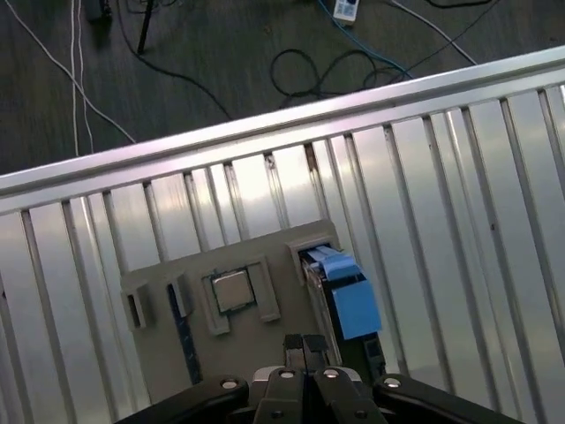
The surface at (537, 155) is 0.0 cm above the table.
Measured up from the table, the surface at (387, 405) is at 23.1 cm.
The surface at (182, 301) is 3.1 cm above the table.
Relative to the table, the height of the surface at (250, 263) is 2.0 cm.
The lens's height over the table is 33.8 cm.
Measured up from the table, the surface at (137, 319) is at 2.7 cm.
